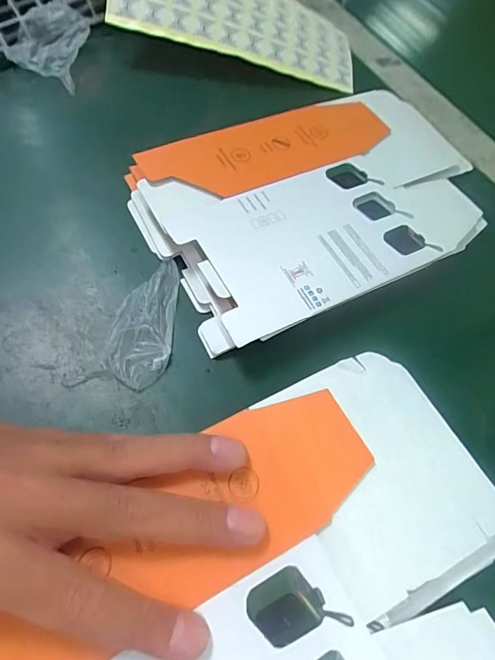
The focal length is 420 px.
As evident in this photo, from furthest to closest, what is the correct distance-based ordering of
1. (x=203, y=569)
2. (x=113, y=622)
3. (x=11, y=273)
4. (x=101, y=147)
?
(x=101, y=147) > (x=11, y=273) > (x=203, y=569) > (x=113, y=622)

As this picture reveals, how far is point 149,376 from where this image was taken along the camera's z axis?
22.8cm

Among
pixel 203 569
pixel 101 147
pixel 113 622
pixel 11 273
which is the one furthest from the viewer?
pixel 101 147

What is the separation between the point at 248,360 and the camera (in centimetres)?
23.7

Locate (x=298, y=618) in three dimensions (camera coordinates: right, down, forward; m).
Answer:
(0.019, 0.108, 0.157)

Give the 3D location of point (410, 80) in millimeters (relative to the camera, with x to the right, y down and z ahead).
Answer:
(155, -238, 404)

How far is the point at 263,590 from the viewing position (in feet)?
0.530

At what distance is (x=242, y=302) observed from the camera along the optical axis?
0.231 metres

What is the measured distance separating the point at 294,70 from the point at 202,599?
1.336 feet

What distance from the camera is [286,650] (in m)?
0.153

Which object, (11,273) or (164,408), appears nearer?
(164,408)

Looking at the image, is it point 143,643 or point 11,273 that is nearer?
point 143,643

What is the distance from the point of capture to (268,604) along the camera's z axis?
160mm

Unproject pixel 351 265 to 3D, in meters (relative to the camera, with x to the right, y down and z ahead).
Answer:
(0.062, -0.038, 0.253)

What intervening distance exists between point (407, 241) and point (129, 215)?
0.600 feet

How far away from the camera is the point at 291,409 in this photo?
0.197 meters

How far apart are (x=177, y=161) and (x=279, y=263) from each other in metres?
0.115

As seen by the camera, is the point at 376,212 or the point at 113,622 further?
the point at 376,212

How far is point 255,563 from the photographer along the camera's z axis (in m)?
0.165

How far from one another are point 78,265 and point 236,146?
13.2 centimetres

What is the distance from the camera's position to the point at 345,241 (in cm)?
26.3

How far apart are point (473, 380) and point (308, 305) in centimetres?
10.5

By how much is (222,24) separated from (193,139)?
0.541ft
